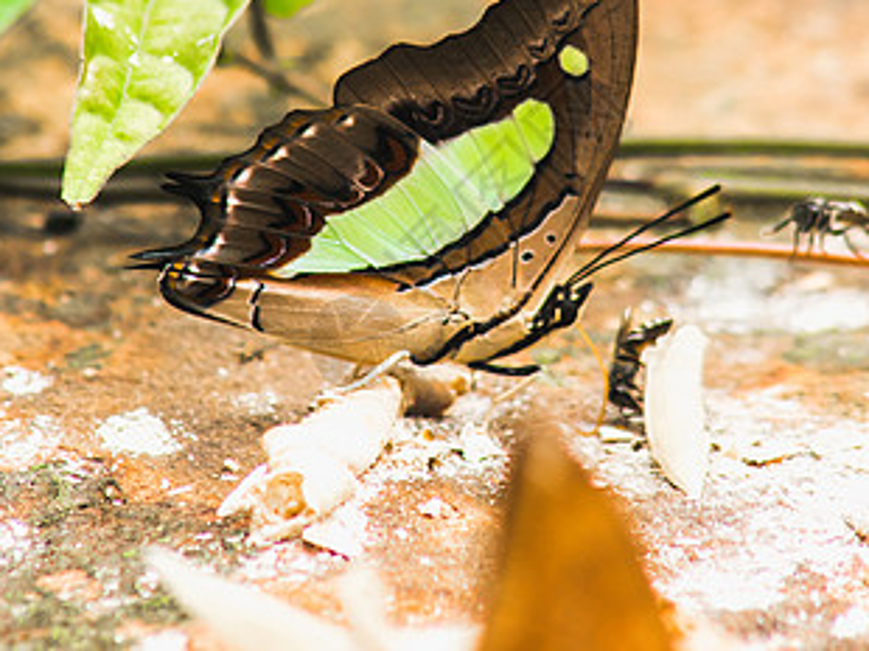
Range to the butterfly near (x=430, y=180)?
201 mm, roughly.

If I'm looking through this camera, how far away is the spot at pixel (x=640, y=282)?
The spot at pixel (x=640, y=282) sits about 252 mm away.

At what distance from the camera does the spot at pixel (x=281, y=287) appear?
Estimated at 199 mm.

